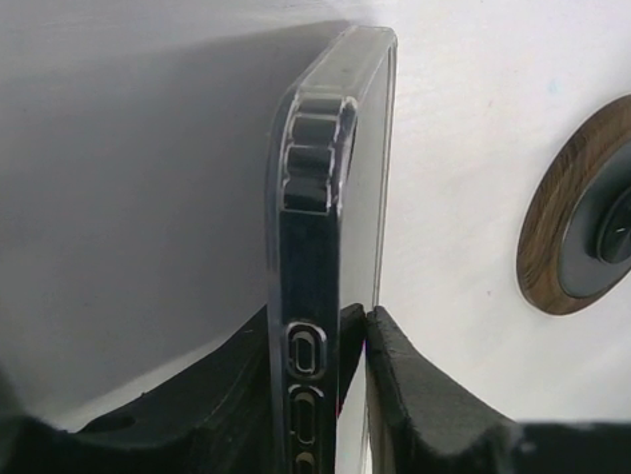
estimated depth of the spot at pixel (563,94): 0.183 metres
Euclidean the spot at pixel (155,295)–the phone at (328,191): 0.077 metres
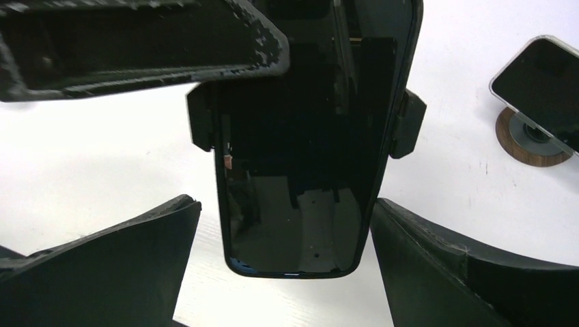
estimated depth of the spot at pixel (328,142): 0.123 metres
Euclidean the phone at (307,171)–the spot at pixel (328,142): 0.016 metres
